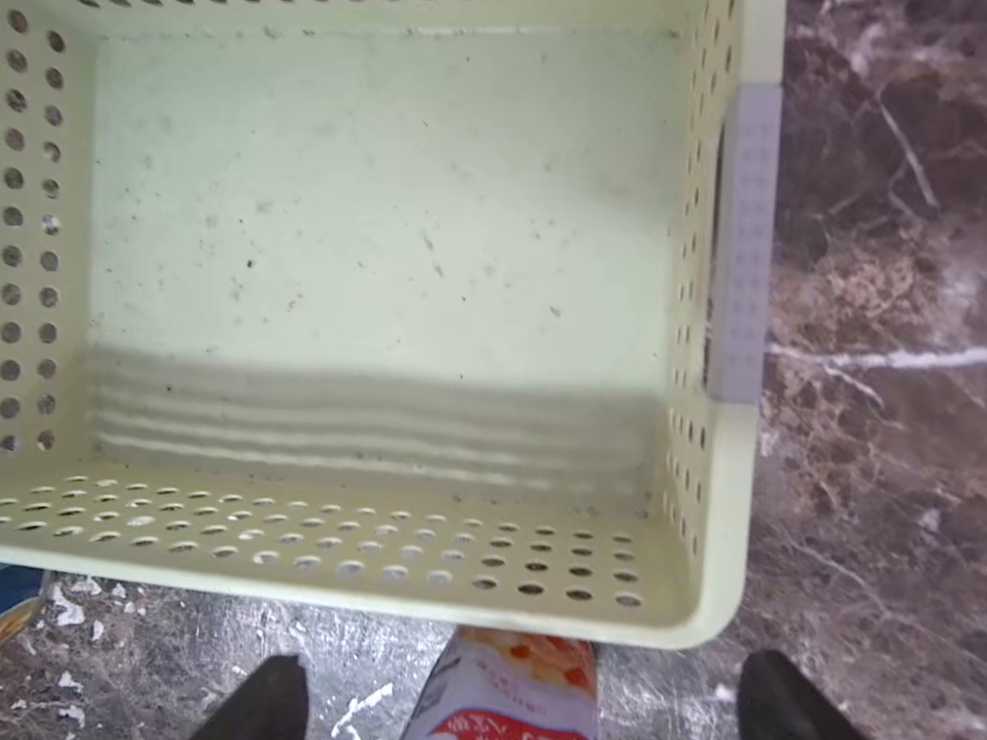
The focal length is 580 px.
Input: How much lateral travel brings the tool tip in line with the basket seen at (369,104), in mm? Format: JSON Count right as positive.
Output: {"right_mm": -66}
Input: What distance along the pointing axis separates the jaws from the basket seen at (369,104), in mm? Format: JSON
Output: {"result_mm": 208}
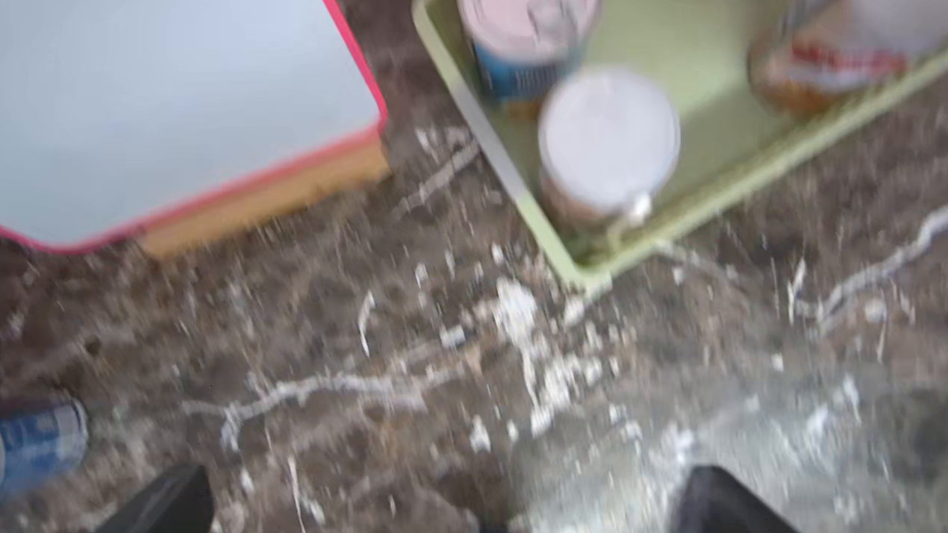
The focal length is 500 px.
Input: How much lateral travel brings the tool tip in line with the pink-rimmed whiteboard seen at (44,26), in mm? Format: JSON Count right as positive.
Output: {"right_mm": -187}
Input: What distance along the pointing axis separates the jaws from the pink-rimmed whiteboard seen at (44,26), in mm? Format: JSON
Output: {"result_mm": 184}
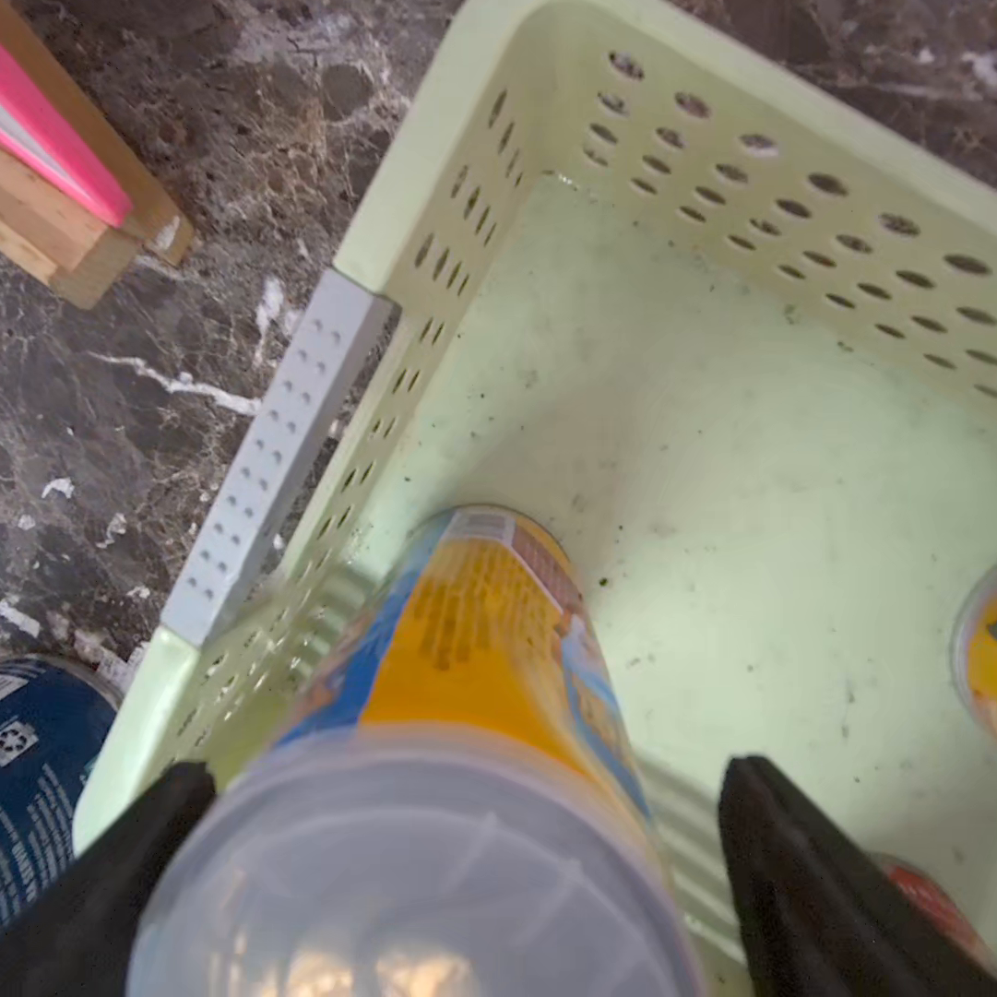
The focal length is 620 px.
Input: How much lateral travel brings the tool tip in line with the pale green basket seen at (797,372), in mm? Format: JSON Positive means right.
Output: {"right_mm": 100}
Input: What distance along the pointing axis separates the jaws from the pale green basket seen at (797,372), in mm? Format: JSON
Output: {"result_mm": 116}
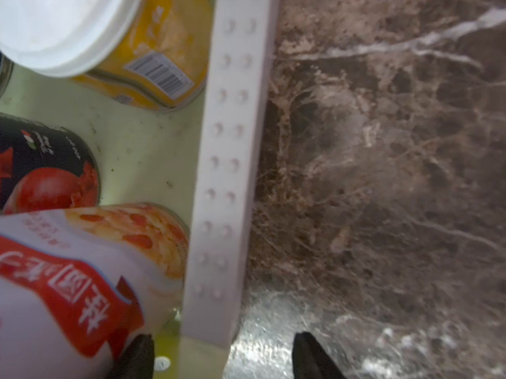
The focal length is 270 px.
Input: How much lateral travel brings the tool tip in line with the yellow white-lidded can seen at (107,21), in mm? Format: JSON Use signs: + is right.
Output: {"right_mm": -33}
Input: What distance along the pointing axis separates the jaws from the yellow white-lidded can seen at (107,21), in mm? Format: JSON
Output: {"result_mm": 27}
